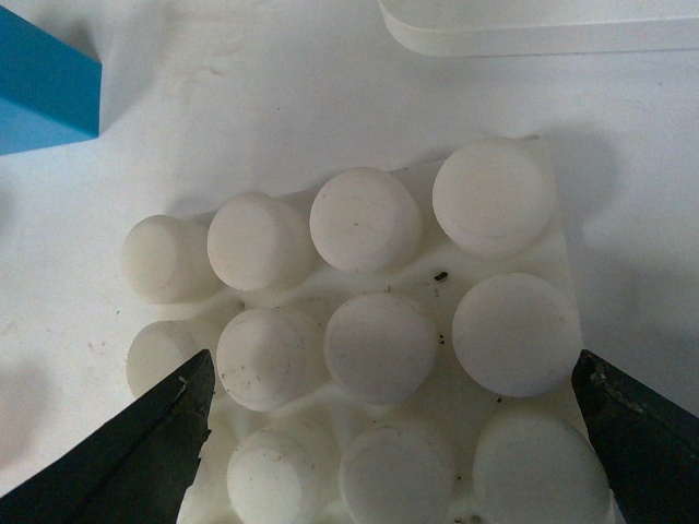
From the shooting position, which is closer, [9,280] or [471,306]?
[471,306]

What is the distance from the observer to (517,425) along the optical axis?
0.087 meters

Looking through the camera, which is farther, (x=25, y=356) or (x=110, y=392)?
(x=25, y=356)

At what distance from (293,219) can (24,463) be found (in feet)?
0.561

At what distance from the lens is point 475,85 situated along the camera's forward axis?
0.125m

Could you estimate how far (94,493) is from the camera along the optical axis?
0.199 ft

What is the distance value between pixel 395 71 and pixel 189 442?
11.7 cm

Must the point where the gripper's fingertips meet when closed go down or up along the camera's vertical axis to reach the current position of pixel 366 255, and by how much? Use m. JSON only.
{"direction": "up", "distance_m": 0.025}

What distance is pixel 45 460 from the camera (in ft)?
0.589

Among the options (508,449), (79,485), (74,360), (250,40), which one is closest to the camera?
(79,485)

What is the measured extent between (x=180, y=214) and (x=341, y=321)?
0.092 meters

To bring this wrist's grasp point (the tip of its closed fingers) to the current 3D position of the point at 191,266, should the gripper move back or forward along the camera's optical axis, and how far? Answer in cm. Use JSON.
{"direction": "forward", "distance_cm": 2.6}

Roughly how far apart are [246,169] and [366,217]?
6.9cm

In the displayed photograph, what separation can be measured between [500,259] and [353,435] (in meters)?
0.058

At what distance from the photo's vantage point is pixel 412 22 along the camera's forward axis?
0.126m

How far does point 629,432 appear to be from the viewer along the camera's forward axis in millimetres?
80

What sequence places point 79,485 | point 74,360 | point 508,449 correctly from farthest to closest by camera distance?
point 74,360 > point 508,449 > point 79,485

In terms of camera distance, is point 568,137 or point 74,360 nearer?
point 568,137

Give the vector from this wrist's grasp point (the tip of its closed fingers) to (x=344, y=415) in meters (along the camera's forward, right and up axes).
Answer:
(0.013, -0.009, -0.016)

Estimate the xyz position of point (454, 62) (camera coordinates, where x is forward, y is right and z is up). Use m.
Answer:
(0.128, 0.031, 0.060)

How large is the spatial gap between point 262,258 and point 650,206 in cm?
9.8

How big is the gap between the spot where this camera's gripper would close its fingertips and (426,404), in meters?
0.018

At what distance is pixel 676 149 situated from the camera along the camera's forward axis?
105 mm

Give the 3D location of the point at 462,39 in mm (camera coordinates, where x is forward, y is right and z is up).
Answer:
(120, 31, 63)

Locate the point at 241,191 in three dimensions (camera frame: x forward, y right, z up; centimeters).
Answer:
(15.3, -3.8, 2.7)

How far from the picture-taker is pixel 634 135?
109 millimetres

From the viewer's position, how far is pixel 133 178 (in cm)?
17.3
